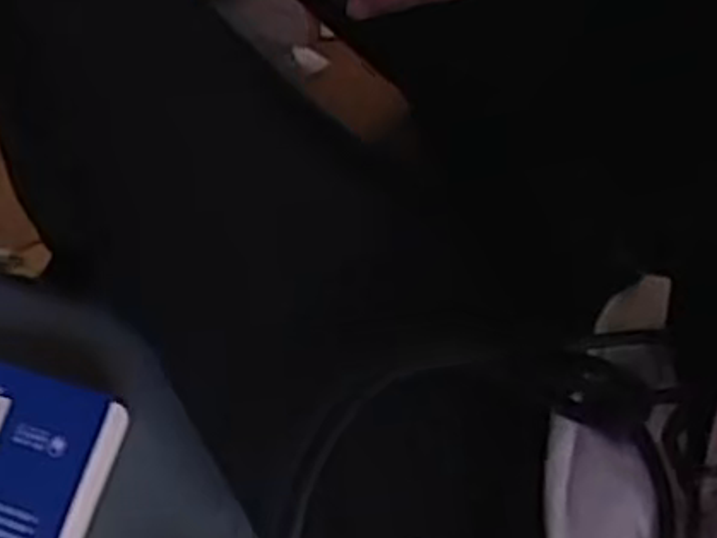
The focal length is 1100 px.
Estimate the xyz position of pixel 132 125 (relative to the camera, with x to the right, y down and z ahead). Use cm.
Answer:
(-10.6, -6.7, 51.3)

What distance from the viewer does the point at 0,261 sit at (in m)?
0.859

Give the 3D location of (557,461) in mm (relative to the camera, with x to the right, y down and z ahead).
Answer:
(68, 67, 389)

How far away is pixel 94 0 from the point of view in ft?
1.655

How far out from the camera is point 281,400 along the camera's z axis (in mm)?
521

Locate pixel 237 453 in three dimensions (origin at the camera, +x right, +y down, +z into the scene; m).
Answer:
(-0.059, 0.089, 0.524)

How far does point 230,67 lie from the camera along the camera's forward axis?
1.704 ft

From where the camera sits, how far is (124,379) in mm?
509

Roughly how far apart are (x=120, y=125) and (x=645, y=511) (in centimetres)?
29.0

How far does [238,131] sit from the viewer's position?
51.9 cm

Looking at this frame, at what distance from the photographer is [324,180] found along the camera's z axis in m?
0.522

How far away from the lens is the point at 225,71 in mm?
519

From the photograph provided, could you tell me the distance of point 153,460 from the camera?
19.91 inches
